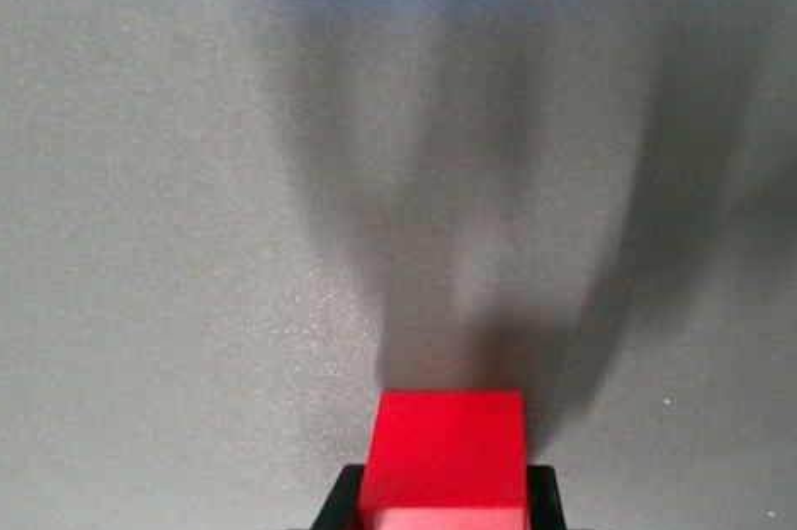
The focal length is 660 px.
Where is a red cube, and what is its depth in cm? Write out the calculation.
Position in the image: (447, 491)
Endpoints: (359, 496), (527, 496)
Apparent size = 527 - 359 = 168 px
True size ≈ 3.6 cm
Depth = focal length * true size / apparent size = 660 * 3.6 / 168 = 14.1 cm
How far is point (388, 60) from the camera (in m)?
0.121
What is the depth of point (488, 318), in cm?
15.4
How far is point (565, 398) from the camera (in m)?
0.167
